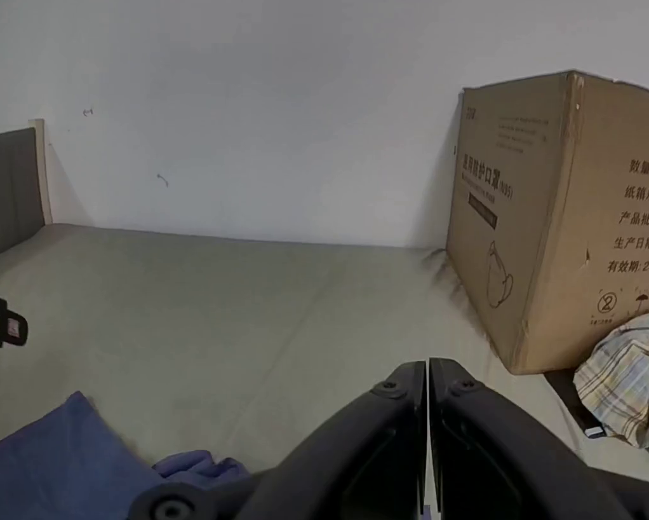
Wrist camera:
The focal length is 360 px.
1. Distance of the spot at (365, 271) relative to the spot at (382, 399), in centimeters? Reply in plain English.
Straight-line distance, the spot at (382, 399) to the spot at (365, 271): 83.7 centimeters.
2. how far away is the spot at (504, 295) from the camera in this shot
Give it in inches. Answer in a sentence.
The camera sees the spot at (504, 295) at a depth of 23.0 inches.
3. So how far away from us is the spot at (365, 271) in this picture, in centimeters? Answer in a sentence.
The estimated depth of the spot at (365, 271) from the camera is 92.0 centimeters.
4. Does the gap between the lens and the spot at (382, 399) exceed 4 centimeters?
yes
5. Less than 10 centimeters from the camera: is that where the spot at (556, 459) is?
yes
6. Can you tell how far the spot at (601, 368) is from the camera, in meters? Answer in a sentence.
Looking through the camera, the spot at (601, 368) is about 0.416 meters away.
